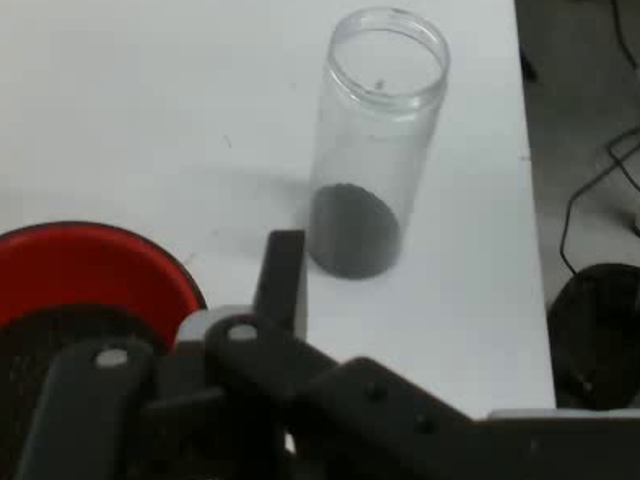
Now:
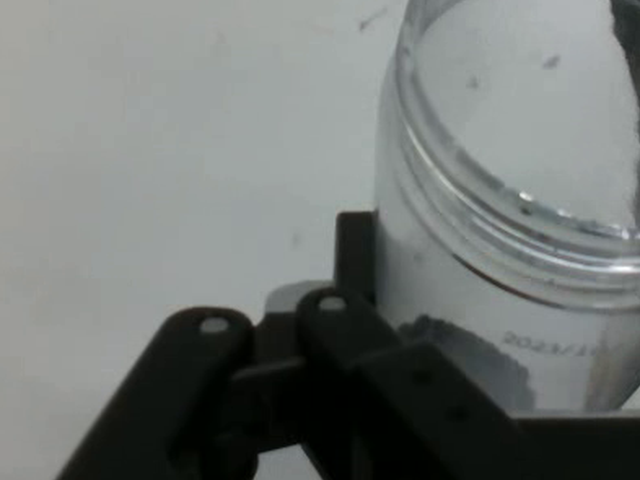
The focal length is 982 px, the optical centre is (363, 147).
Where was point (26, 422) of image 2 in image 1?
[142, 193]
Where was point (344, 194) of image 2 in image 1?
[325, 63]
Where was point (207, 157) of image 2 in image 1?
[235, 42]
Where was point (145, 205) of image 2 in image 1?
[198, 72]
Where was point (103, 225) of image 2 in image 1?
[173, 84]
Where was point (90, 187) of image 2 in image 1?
[162, 62]
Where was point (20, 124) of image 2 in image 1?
[111, 24]
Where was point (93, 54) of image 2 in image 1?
out of view
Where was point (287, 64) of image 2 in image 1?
out of view
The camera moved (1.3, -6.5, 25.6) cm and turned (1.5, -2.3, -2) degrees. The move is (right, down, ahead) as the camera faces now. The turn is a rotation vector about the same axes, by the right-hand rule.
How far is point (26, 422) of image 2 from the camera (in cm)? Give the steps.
Match in image 1: (142, 193)
Lens distortion: small
With the camera's turn undone = (142, 193) rotated by (-1.5, 2.3, 2) degrees = (181, 211)
Parallax in y = 211 − 422 = -211 px
Pixels from centre = 211 − 147 = 64 px
Depth = (focal length × move down − pixels from centre × move ahead) / parallax = (982 × (-6.5) − 64 × 25.6) / (-211) = (-6383 − 1638.4) / (-211) = -8021.4 / (-211) = 38.0 cm
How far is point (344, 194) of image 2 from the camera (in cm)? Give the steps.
Match in image 1: (325, 63)
Lens distortion: small
With the camera's turn undone = (325, 63) rotated by (-1.5, 2.3, 2) degrees = (367, 88)
Parallax in y = 88 − 194 = -106 px
Pixels from centre = 88 − 147 = -59 px
Depth = (focal length × move down − pixels from centre × move ahead) / parallax = (982 × (-6.5) − (-59) × 25.6) / (-106) = (-6383 − (-1510.4)) / (-106) = -4872.6 / (-106) = 46.0 cm
